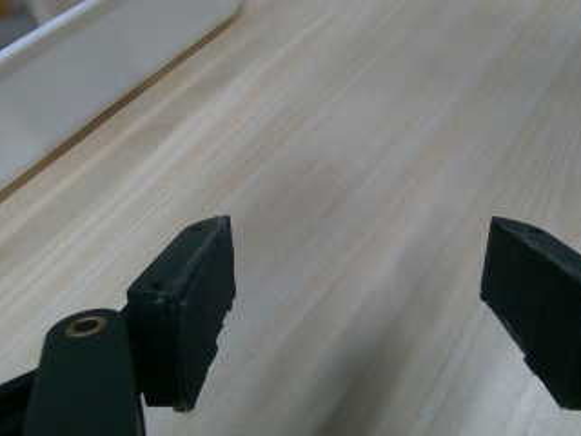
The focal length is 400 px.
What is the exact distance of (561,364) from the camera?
0.068 m

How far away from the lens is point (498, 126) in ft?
0.577

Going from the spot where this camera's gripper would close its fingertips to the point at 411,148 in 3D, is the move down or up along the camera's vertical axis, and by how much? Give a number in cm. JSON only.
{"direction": "up", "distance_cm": 3.9}

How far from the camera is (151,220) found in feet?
0.539

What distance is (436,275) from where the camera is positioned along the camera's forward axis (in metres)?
0.145

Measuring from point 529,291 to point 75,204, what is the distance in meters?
0.167

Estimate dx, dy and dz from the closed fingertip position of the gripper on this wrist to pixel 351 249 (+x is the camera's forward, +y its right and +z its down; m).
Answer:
(0.040, 0.004, 0.005)

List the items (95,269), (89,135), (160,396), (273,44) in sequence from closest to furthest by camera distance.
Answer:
(160,396) → (95,269) → (89,135) → (273,44)

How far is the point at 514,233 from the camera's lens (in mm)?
83

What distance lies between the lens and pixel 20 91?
5.78 inches

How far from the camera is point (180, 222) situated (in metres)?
0.163

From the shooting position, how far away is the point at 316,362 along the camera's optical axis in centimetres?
13.3

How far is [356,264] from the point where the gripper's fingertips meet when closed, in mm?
39

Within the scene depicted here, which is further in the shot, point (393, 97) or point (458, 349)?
point (393, 97)

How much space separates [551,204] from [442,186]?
0.046 m

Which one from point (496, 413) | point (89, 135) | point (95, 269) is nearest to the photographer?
point (496, 413)

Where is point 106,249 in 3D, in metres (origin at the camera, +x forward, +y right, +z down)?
(0.159, -0.071, 0.012)

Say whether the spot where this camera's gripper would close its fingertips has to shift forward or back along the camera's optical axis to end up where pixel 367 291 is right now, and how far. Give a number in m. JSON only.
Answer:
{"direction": "forward", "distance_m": 0.032}

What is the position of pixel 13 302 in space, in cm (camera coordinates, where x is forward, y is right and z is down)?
(15.1, -10.0, 3.1)

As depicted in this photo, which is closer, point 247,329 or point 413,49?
point 247,329

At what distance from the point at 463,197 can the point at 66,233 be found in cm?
16.2

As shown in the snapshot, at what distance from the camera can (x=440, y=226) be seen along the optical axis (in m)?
0.154

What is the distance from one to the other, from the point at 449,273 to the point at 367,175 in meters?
0.053

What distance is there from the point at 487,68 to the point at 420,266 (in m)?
0.119

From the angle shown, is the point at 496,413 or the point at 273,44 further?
the point at 273,44

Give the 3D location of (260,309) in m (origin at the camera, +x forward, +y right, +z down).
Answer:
(0.143, -0.010, 0.033)

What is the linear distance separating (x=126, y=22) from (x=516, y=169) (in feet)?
0.573
